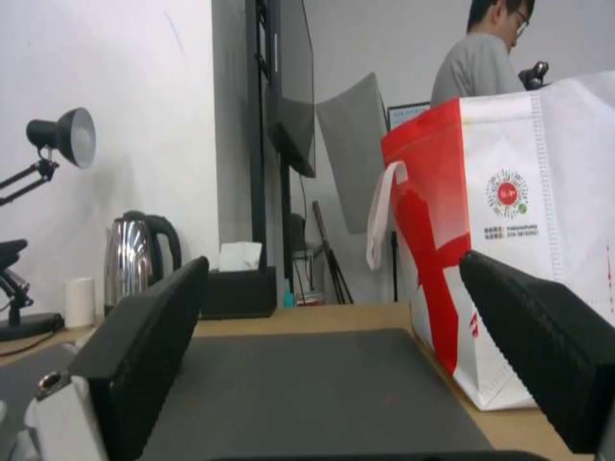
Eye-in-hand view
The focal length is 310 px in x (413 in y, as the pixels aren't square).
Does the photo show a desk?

yes

